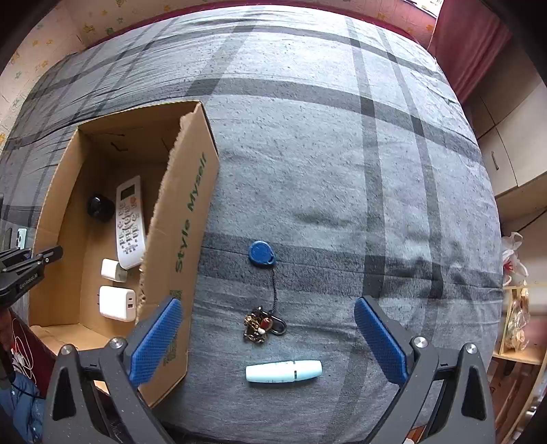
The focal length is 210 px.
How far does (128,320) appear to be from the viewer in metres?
0.21

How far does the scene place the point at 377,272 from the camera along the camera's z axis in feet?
0.79

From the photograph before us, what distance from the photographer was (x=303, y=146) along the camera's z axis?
28.2 centimetres

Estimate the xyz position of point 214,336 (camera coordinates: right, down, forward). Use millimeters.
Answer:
(-67, 120, 228)

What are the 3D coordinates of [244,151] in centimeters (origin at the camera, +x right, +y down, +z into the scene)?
(-3.5, -12.0, 27.6)

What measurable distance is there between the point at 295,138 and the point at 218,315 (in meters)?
0.27

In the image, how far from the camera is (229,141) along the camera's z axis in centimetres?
28.1

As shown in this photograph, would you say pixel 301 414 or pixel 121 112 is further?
pixel 301 414

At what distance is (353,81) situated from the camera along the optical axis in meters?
0.32

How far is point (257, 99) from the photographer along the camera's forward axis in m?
0.30

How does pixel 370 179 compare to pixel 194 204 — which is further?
pixel 370 179

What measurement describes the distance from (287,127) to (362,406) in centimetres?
42.5

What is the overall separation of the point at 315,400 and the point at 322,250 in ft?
0.65

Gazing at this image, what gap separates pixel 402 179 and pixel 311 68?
11.36 inches

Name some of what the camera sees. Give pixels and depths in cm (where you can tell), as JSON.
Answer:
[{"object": "blue key fob", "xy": [262, 253], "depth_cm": 24.6}, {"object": "charm keyring", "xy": [260, 326]}, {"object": "red curtain", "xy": [468, 41]}, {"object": "open cardboard box", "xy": [185, 219], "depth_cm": 19.2}, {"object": "white remote", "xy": [129, 222], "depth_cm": 23.7}, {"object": "pale blue tube", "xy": [284, 371], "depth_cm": 20.2}]

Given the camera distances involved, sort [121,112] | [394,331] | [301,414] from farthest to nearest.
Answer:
1. [301,414]
2. [121,112]
3. [394,331]

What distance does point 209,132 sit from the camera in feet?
0.69

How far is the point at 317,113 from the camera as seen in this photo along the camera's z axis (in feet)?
0.97
